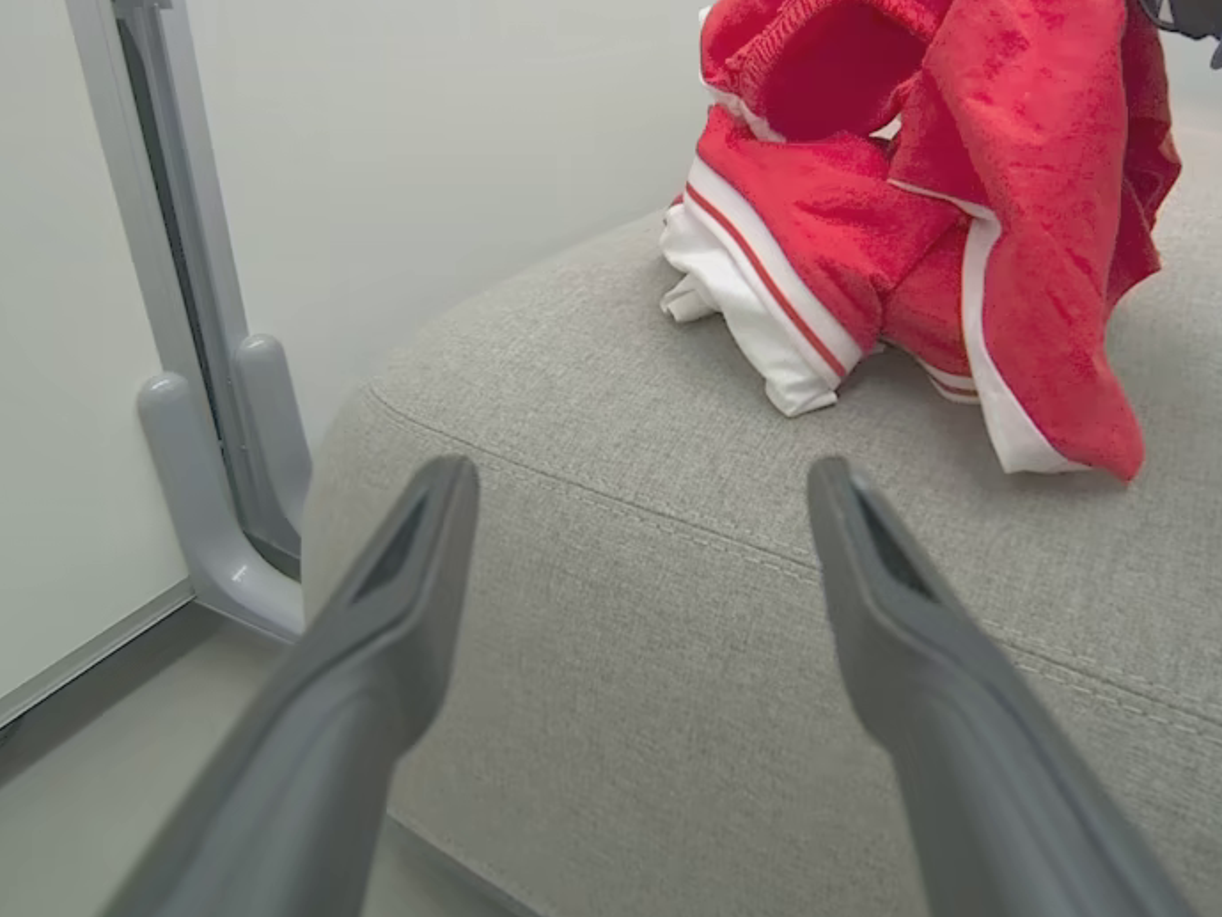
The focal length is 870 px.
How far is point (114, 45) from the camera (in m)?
0.509
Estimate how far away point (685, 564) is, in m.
0.296
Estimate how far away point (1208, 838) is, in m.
0.223
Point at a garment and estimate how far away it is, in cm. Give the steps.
Pixel: (862, 240)
Endpoints: (714, 107), (1178, 166)
Span in pixels = √((1178 − 714)² + (166 − 107)²) = 468 px
True span ≈ 17.7 cm
Depth = focal length × true span ÷ span in pixels = 870 × 17.7 ÷ 468 = 32.9 cm
